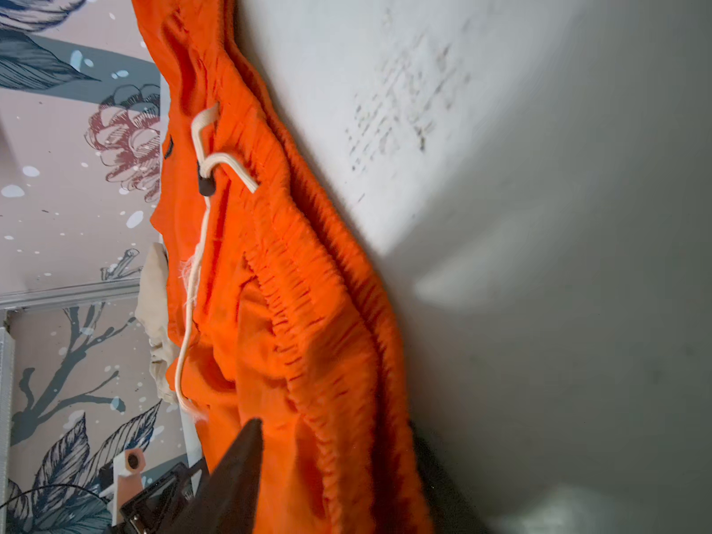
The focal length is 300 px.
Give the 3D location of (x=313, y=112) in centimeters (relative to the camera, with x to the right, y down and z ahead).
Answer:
(-1.7, -5.8, 11.8)

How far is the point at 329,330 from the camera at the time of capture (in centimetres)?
9.3

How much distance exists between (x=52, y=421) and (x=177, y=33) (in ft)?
2.915

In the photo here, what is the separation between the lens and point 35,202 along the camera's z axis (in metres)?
0.531

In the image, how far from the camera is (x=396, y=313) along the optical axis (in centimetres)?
9.6

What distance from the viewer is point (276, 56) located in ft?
0.452

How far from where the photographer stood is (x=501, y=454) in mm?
74

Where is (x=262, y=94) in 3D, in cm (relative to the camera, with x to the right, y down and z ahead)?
(-4.5, -7.8, 13.9)

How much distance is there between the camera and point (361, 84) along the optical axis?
0.096 metres

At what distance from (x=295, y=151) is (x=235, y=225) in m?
0.069

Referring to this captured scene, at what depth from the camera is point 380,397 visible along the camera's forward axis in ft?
0.296

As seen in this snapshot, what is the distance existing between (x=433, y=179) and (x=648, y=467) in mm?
64

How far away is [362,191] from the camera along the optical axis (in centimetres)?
10.1

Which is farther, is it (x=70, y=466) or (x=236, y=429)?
(x=70, y=466)

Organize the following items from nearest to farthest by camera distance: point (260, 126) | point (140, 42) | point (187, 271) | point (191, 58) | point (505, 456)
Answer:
point (505, 456), point (260, 126), point (191, 58), point (187, 271), point (140, 42)

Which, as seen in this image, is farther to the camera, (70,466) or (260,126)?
(70,466)

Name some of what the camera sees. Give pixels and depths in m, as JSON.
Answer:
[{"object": "waistband", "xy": [309, 296], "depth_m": 0.101}]

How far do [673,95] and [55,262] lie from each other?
99.1 centimetres
